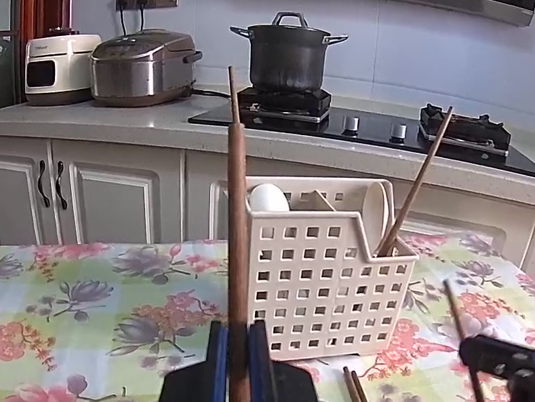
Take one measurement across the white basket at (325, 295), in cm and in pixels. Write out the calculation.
Physical span ≈ 16.0 cm
Opposite edges: (331, 177), (334, 354)
Span in pixels = √((334 - 331)² + (354 - 177)²) = 177 px
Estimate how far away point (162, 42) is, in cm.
104.8
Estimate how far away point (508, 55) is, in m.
1.016
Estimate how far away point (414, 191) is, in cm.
35.6
